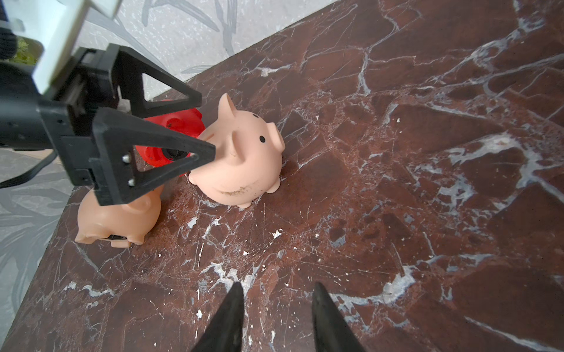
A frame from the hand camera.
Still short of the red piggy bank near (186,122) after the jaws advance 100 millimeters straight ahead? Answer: yes
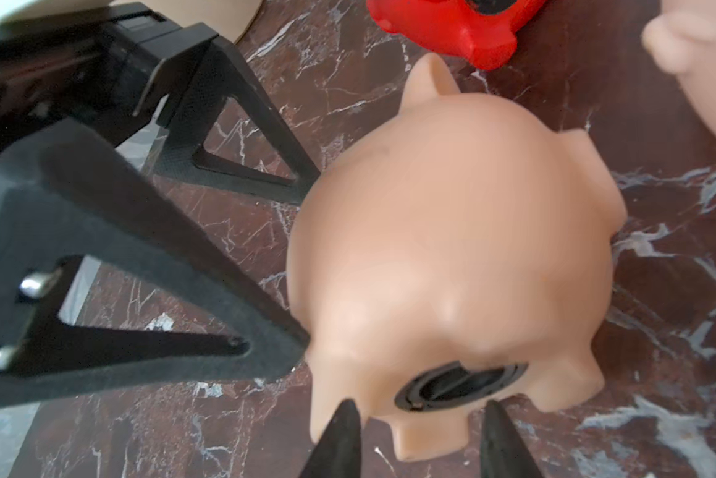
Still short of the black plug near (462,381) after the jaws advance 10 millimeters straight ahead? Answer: yes
